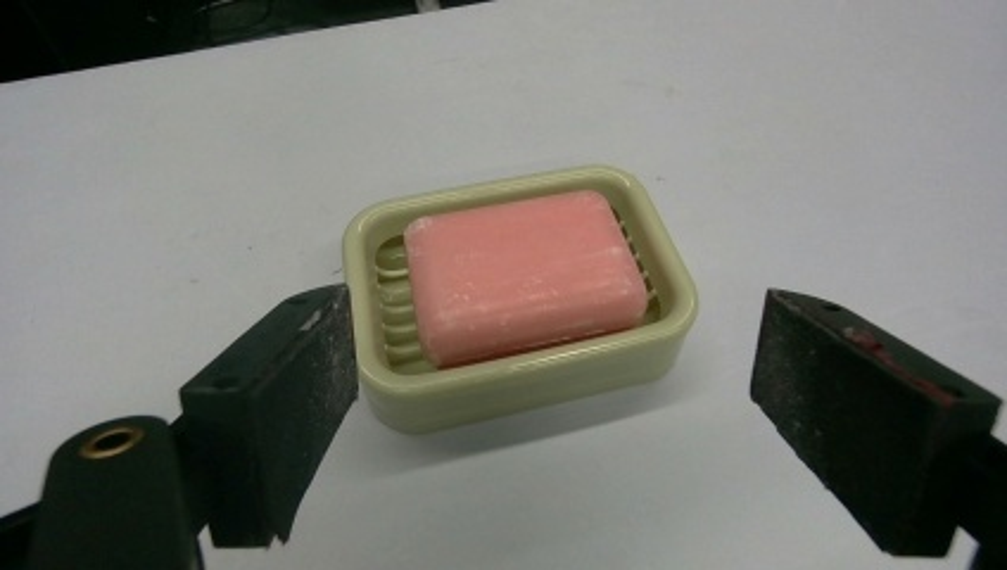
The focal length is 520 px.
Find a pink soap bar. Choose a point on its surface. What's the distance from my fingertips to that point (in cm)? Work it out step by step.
Where the fingertips would meet: pixel (550, 314), depth ≈ 11.2 cm
Pink soap bar: pixel (526, 276), depth ≈ 17.0 cm
Forward = object depth - fingertip depth = 17.0 - 11.2 = 5.8 cm
Right of the fingertips ≈ -0.3 cm
Down from the fingertips ≈ -0.9 cm
Straight-line distance = √(forward² + right² + down²) = √(5.8² + (-0.3)² + (-0.9)²) = 5.9 cm
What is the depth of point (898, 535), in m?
0.07
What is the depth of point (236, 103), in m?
0.29
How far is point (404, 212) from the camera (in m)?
0.20
